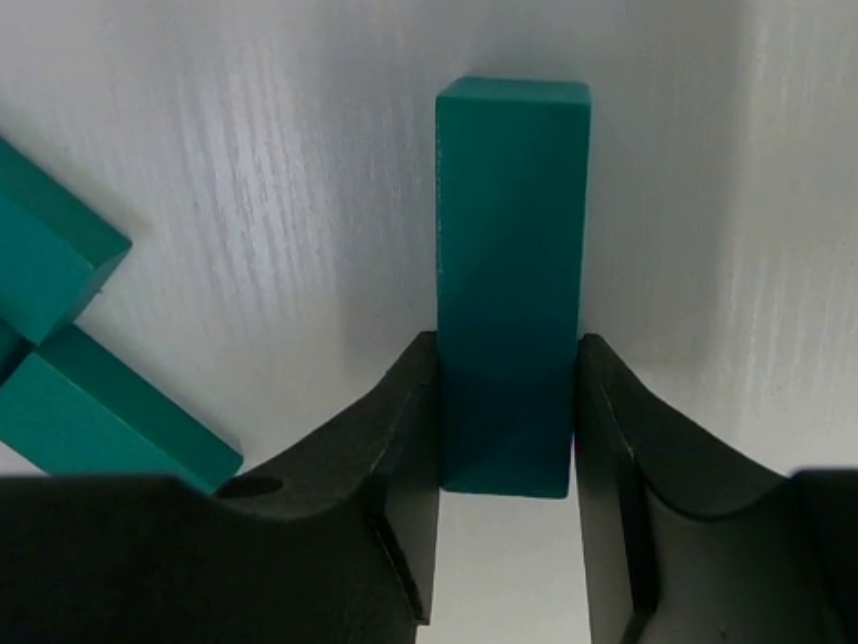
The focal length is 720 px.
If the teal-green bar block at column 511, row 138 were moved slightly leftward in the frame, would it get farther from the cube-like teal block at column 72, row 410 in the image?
no

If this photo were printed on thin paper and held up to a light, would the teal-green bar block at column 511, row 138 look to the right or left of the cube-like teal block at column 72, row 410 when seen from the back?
left

